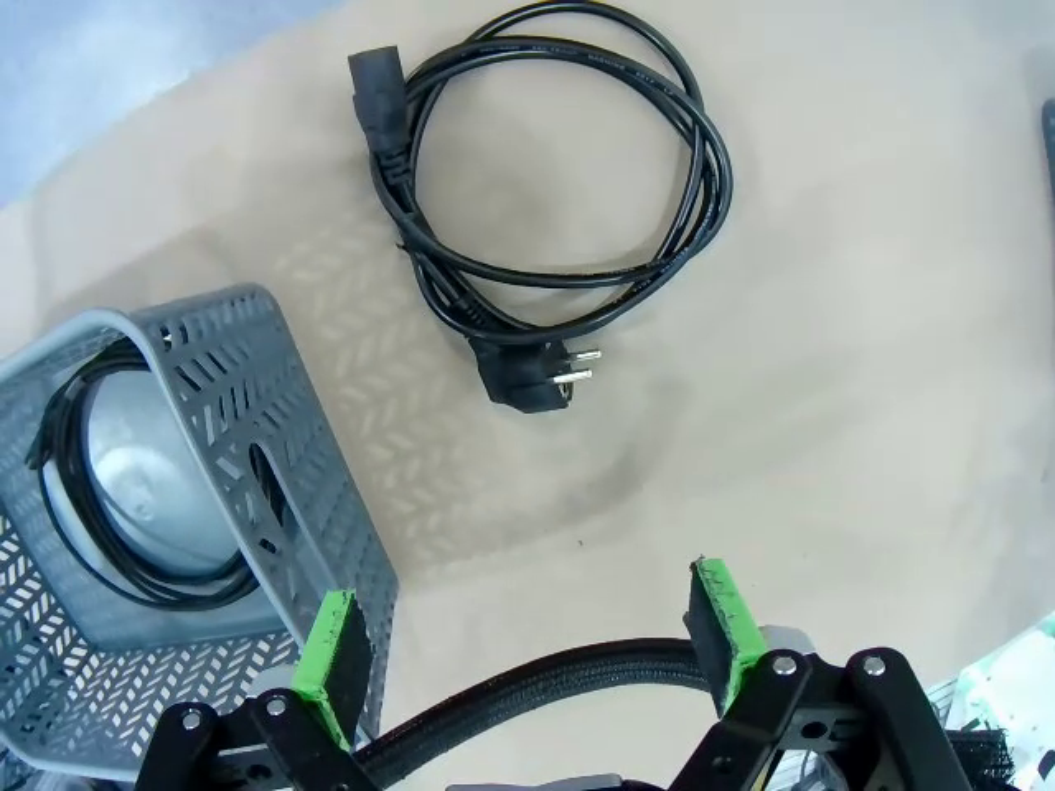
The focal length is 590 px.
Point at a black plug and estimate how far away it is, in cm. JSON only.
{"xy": [533, 378], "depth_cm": 26.1}
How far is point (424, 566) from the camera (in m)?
0.332
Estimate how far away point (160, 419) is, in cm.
28.8
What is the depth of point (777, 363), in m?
0.297
